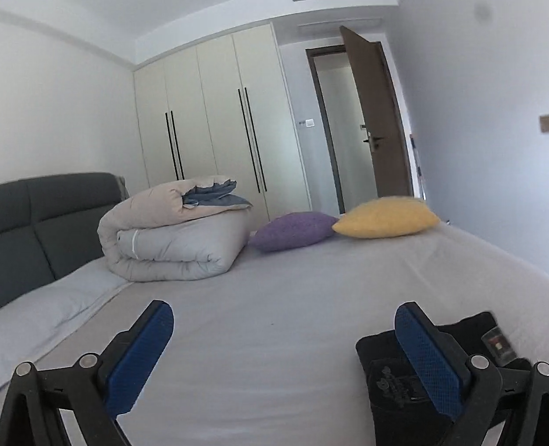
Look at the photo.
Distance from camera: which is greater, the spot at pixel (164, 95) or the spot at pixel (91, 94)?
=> The spot at pixel (164, 95).
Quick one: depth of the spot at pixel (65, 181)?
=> 4.4 ft.
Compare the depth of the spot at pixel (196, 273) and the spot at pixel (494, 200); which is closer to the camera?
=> The spot at pixel (196, 273).
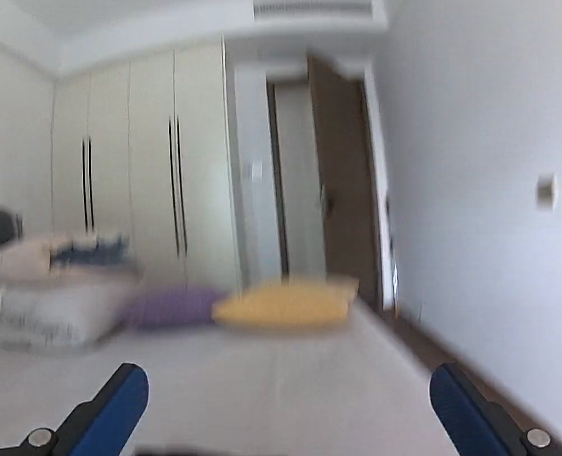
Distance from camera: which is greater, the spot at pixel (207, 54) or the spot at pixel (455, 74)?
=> The spot at pixel (207, 54).
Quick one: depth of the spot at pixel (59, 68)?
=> 8.0 ft.
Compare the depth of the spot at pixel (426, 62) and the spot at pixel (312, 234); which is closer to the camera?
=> The spot at pixel (426, 62).
